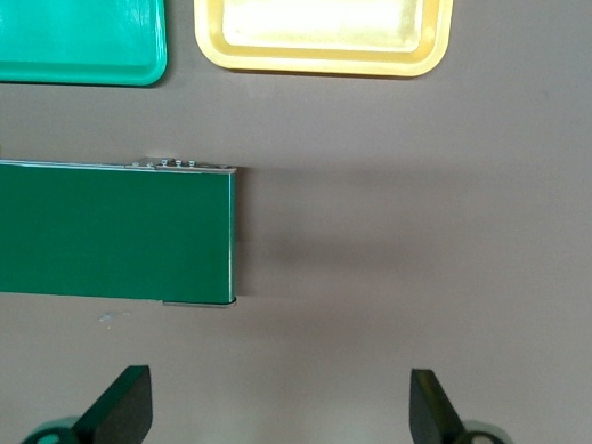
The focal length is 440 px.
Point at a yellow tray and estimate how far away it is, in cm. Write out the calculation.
Position in the image: (340, 8)
Edge pixels: (195, 9), (451, 9)
Apparent size = 451 - 195 = 256 px
Actual size ~ 26.5 cm
Distance from the camera = focal length * actual size / apparent size = 440 * 26.5 / 256 = 45.5 cm
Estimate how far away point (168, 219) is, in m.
0.474
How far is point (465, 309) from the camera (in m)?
0.575
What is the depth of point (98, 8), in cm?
47.7
